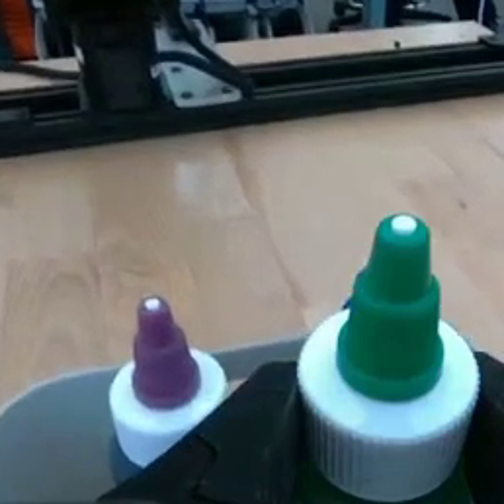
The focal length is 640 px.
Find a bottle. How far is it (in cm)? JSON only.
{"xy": [387, 364], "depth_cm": 8.7}
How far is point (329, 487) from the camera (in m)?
0.093
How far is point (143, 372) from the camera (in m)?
0.139
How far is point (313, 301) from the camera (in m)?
0.323
